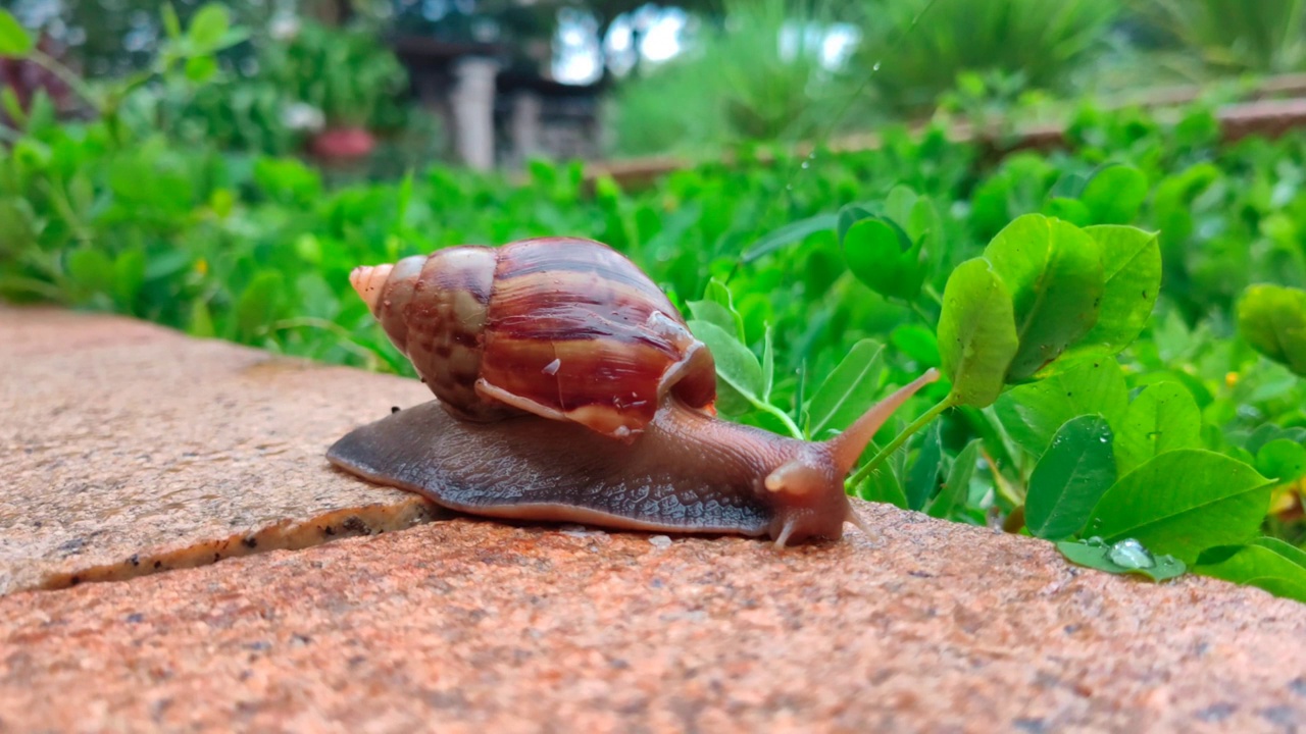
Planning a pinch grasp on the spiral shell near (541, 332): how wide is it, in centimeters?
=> 3.5 cm
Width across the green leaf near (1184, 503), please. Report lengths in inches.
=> 0.8 in
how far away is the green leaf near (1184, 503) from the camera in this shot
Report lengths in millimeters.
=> 216 mm
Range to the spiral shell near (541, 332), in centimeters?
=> 24.5 cm
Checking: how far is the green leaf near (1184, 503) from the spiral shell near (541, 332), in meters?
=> 0.122 m
